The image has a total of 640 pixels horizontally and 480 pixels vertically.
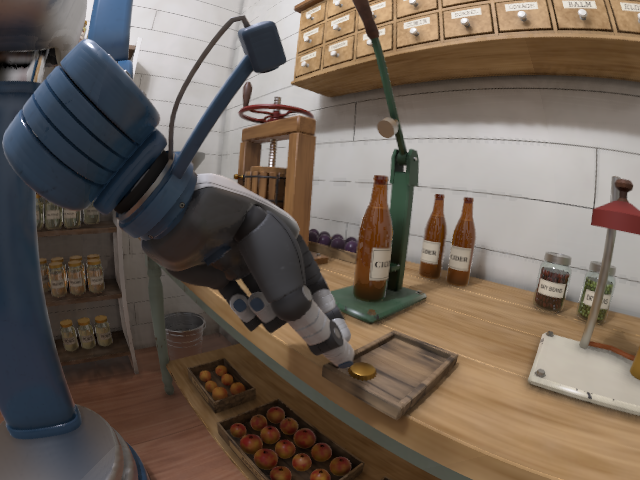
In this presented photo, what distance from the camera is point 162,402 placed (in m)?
1.212

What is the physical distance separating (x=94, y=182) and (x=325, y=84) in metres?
0.991

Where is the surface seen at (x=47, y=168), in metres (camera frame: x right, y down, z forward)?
(-0.137, -0.036, 0.105)

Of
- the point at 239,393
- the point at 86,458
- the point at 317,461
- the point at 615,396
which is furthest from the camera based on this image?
the point at 239,393

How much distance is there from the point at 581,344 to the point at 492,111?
0.646 meters

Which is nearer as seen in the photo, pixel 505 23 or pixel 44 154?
pixel 44 154

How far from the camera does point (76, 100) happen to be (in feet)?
0.337

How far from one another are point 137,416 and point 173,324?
0.698 metres

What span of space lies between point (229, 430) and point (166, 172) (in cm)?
106.5

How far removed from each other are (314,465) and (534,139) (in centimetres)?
116.0

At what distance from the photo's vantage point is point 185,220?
176 millimetres

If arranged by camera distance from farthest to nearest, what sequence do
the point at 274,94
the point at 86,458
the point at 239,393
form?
the point at 274,94, the point at 239,393, the point at 86,458

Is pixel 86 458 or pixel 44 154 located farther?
pixel 86 458

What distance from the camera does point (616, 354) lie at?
27.4 centimetres

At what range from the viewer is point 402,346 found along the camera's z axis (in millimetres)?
364

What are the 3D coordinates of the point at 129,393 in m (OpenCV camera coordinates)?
(-0.988, 0.796, 1.206)

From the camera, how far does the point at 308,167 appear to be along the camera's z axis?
719 millimetres

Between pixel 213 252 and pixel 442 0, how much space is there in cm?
80.9

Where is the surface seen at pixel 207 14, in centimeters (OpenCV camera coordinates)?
(-74.8, -149.9, 151.6)

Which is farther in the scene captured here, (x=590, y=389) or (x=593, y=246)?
(x=593, y=246)

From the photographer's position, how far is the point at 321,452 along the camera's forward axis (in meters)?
0.793

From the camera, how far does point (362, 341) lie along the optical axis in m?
0.391

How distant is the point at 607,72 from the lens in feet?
1.334
